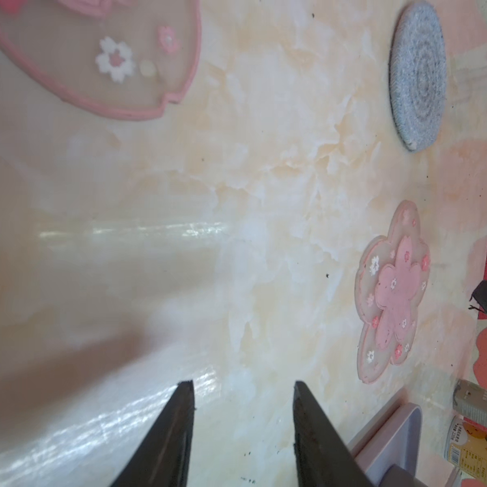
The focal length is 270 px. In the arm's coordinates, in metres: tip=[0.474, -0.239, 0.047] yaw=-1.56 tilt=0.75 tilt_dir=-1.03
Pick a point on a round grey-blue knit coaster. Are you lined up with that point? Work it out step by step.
Round grey-blue knit coaster: at (417, 63)
Spot straight below the gripper: (193, 356)
Offset right in the picture ≈ 0.195 m
Offset up in the picture ≈ 0.164 m
Picture right, in the arm's axes = (cos(yaw), sin(yaw)) = (cos(-1.56), sin(-1.56)) = (0.011, -1.000)
Picture up, in the arm's axes = (-sin(yaw), cos(yaw)) = (1.000, 0.011)
Move = offset right × picture right + offset up × picture up = 0.195 × (0.011, -1.000) + 0.164 × (1.000, 0.011) = (0.166, -0.193) m
Target = tip + move = (0.474, -0.239) + (0.166, -0.193) = (0.640, -0.432) m
Length of the move = √(0.166² + (-0.193)²) = 0.255 m
Lined up (within 0.02 m)? 0.255 ≥ 0.02, so no
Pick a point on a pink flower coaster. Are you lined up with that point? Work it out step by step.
Pink flower coaster: at (393, 274)
Spot straight below the gripper: (193, 356)
Offset right in the picture ≈ 0.202 m
Offset up in the picture ≈ 0.003 m
Picture right, in the arm's axes = (cos(yaw), sin(yaw)) = (cos(-1.56), sin(-1.56)) = (0.011, -1.000)
Picture up, in the arm's axes = (-sin(yaw), cos(yaw)) = (1.000, 0.011)
Move = offset right × picture right + offset up × picture up = 0.202 × (0.011, -1.000) + 0.003 × (1.000, 0.011) = (0.005, -0.202) m
Target = tip + move = (0.474, -0.239) + (0.005, -0.202) = (0.479, -0.441) m
Length of the move = √(0.005² + (-0.202)²) = 0.202 m
Lined up (within 0.02 m)? 0.202 ≥ 0.02, so no
